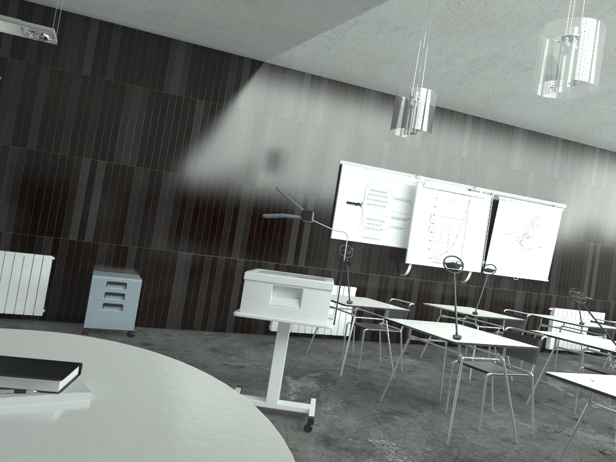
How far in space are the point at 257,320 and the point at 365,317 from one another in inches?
71.1

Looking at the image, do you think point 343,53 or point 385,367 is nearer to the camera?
point 385,367

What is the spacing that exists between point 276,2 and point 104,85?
8.64ft

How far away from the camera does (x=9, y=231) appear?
17.8 feet

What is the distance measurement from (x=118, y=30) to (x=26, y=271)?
9.03 ft

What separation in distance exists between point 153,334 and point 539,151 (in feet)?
19.8

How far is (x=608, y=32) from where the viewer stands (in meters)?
5.79

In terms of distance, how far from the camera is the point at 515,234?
300 inches

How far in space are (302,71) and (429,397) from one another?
413 centimetres

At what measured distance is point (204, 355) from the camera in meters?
4.97

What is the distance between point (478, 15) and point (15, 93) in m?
4.86

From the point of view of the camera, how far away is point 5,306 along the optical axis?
214 inches

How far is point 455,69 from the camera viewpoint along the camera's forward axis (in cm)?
649

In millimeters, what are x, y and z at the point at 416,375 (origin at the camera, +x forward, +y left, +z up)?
(5332, -1085, -1440)

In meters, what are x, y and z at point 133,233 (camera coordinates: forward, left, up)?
(5.87, 1.92, -0.03)

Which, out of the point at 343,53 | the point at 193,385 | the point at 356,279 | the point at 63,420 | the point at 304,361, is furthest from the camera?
the point at 356,279

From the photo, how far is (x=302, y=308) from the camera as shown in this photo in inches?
129

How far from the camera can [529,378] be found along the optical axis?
19.3ft

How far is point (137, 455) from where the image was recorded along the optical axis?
899 millimetres

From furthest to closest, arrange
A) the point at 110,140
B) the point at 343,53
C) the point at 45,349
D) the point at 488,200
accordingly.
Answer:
the point at 488,200 → the point at 343,53 → the point at 110,140 → the point at 45,349

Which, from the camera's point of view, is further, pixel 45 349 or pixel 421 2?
pixel 421 2

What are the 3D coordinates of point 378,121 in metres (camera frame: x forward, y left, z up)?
(6.96, -0.91, 1.43)

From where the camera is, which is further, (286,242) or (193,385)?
(286,242)
